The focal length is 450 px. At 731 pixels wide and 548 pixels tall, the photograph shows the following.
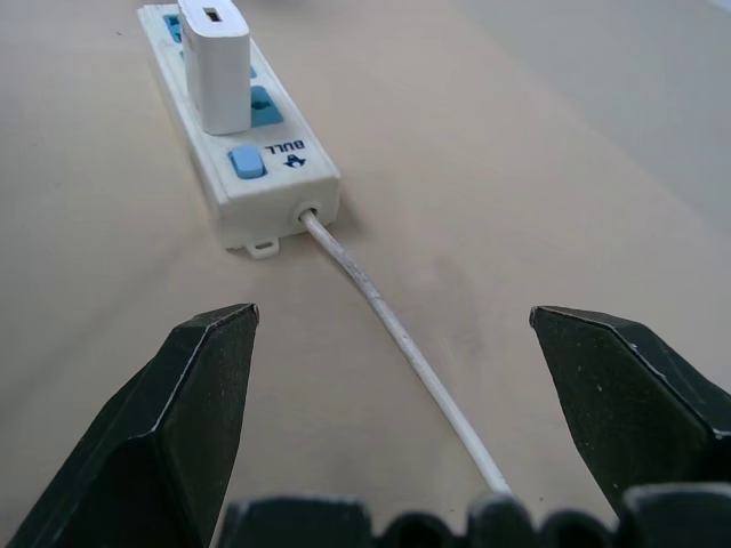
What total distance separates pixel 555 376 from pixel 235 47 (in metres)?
0.178

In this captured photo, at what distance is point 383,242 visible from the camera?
244mm

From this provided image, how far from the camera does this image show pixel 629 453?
0.069 metres

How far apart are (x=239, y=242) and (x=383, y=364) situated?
0.087 m

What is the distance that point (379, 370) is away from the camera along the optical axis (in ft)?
0.638

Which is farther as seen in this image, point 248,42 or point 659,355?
point 248,42

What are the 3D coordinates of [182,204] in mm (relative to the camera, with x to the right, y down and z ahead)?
(-92, -36, 234)

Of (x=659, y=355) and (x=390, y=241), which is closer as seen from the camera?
(x=659, y=355)

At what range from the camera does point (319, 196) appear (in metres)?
0.216

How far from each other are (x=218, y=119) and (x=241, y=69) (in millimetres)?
25

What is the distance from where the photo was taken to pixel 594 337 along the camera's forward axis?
79 millimetres

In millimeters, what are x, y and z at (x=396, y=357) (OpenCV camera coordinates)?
(17, 37, 200)

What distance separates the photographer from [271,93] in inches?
9.41

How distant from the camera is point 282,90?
0.242 m

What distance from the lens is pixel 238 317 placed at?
0.091 m

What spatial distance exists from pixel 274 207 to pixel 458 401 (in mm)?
118

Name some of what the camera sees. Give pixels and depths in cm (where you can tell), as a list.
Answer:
- white charger [218,64]: 19.2 cm
- thin cord [394,331]
- power strip [247,143]: 21.4 cm

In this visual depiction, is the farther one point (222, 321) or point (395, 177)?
point (395, 177)
